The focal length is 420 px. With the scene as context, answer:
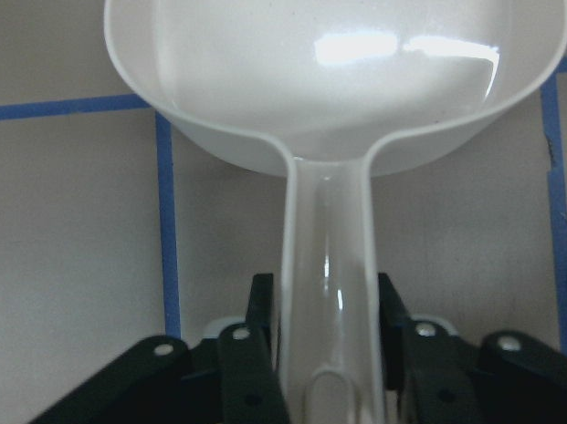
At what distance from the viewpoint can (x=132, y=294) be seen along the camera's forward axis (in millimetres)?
274

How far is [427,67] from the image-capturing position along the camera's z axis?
0.221 metres

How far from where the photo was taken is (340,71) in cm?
22.5

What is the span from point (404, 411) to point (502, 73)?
0.180 metres

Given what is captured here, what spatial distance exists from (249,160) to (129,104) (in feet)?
0.515

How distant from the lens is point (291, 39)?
226 mm

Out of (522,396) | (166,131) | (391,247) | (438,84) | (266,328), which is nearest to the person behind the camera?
(522,396)

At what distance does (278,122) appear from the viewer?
225mm

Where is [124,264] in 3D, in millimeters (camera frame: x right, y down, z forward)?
(-104, 35, 277)

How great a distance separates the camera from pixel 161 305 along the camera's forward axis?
27.1 cm

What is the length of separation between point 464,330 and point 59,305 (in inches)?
10.09

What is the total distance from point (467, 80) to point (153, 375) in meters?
0.202

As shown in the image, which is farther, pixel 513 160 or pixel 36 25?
pixel 36 25

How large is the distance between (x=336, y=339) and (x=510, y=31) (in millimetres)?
174

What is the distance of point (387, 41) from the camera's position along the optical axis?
0.223 metres

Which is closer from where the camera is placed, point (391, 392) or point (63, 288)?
point (391, 392)

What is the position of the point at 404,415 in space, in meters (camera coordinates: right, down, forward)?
(0.026, 0.044, 0.092)

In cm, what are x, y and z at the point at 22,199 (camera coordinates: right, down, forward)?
(-17.9, -0.9, 29.0)

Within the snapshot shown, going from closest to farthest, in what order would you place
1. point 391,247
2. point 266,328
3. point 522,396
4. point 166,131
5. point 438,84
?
point 522,396 → point 266,328 → point 438,84 → point 391,247 → point 166,131

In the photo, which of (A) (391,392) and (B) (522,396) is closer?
(B) (522,396)

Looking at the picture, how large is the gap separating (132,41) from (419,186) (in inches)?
7.18

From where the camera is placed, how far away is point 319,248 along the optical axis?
153 millimetres

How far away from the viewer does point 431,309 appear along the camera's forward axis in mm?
256
